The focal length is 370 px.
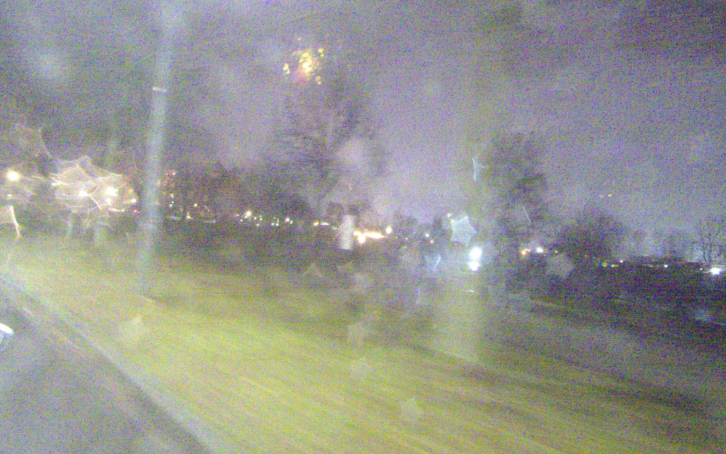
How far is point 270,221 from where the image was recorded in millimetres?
49454

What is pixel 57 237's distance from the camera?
14712 millimetres

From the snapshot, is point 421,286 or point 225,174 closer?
point 421,286

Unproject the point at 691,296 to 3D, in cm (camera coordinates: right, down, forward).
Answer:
(1092, 190, 1247)

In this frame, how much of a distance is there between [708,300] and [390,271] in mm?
10384

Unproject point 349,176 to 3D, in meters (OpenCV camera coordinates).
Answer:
(-0.71, -2.69, 17.22)

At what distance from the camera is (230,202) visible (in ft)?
178

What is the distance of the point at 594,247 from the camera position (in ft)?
131

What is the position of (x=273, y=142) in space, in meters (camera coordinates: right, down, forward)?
(-3.99, -4.03, 16.44)

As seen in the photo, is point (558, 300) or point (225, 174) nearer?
point (558, 300)

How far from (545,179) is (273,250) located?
79.7 ft

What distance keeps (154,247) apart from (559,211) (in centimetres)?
3350

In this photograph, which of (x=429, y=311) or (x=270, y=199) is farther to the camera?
(x=270, y=199)

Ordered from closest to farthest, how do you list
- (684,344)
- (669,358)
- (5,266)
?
(669,358) < (684,344) < (5,266)

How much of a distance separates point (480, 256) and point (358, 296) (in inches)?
192

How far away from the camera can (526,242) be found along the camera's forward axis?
32239mm

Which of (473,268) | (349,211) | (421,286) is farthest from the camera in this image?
(349,211)

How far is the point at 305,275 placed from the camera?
11118mm

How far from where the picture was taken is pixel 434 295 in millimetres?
9656

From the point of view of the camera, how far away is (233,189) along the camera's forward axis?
4790cm

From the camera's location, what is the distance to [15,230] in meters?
15.8

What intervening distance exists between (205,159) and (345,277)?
211 inches

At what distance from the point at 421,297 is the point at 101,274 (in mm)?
7133
